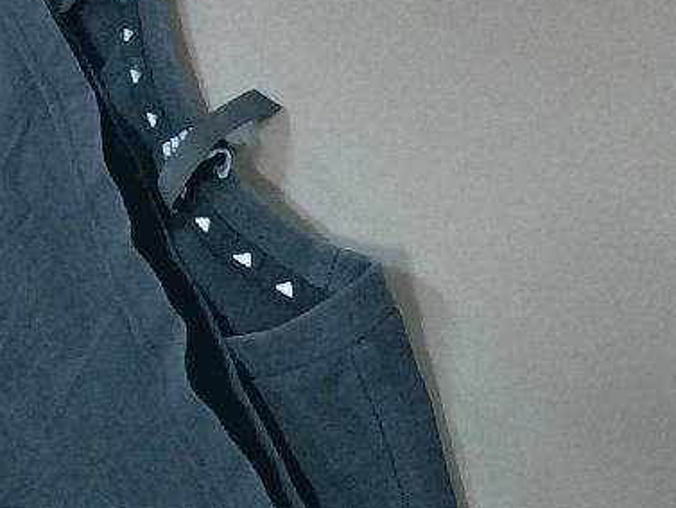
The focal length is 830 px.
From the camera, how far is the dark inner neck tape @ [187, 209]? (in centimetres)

29 centimeters.

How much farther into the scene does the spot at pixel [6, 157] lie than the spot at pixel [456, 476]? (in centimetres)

9 centimeters.

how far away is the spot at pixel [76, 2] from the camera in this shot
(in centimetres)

35 centimeters.

